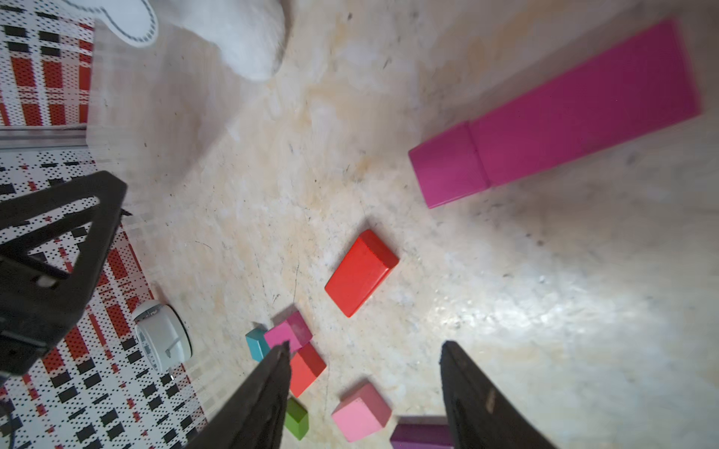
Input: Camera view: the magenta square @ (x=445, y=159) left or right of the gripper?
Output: right
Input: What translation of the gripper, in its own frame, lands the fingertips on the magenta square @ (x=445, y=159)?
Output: right 4.0 centimetres; up 5.9 centimetres; forward 5.8 centimetres
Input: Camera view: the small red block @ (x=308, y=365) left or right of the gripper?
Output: left
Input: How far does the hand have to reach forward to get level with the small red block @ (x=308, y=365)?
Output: 9.5 centimetres
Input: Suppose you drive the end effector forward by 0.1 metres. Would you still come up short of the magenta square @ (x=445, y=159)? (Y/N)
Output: N
